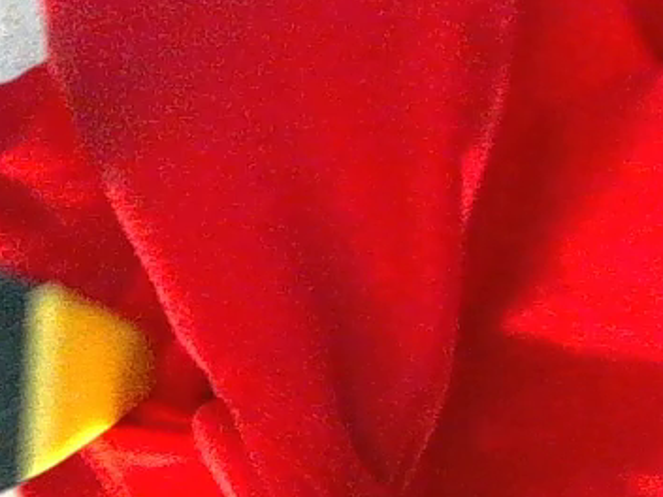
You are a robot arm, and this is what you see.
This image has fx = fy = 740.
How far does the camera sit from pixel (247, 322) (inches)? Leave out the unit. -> 4.7
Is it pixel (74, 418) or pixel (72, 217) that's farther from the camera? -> pixel (72, 217)
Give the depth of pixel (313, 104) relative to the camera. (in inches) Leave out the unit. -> 6.1
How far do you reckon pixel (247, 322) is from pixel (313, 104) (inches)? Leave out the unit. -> 2.2
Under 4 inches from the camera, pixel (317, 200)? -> no
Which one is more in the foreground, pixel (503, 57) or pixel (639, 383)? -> pixel (639, 383)
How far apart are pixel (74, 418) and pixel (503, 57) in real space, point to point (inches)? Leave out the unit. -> 4.6
